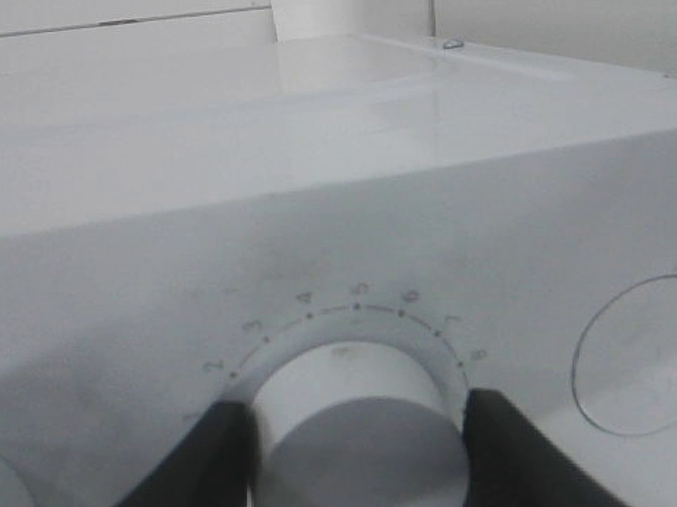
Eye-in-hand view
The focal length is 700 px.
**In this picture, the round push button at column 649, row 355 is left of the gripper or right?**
right

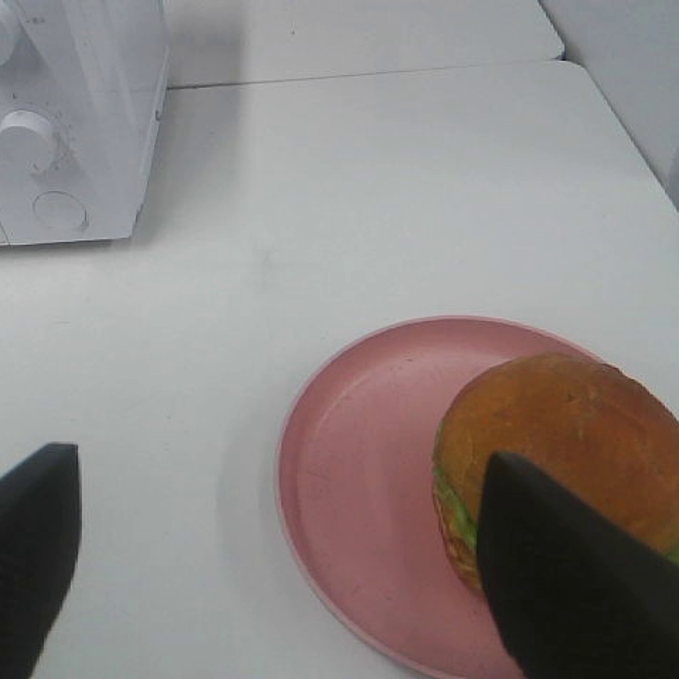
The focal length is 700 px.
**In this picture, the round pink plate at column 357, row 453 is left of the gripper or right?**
right

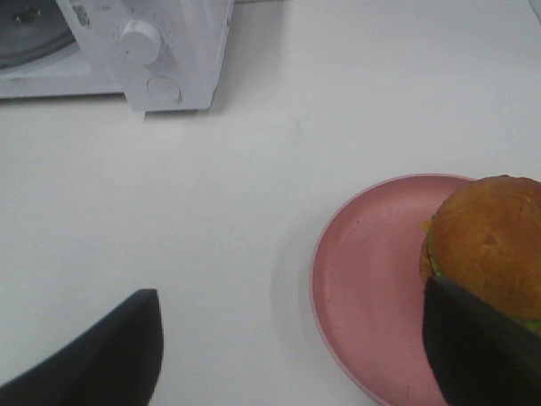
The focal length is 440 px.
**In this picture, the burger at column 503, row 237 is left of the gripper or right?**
right

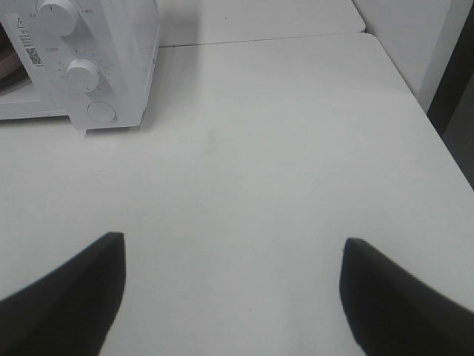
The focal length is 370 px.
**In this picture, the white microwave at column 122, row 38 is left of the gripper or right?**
left

